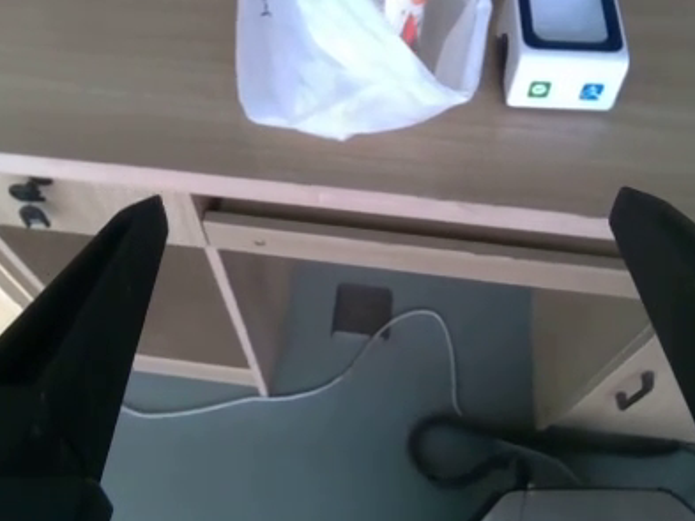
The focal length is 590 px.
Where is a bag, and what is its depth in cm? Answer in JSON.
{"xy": [338, 83], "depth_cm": 43.4}
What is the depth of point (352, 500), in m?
1.012
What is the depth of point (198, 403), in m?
1.109
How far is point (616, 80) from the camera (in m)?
0.496
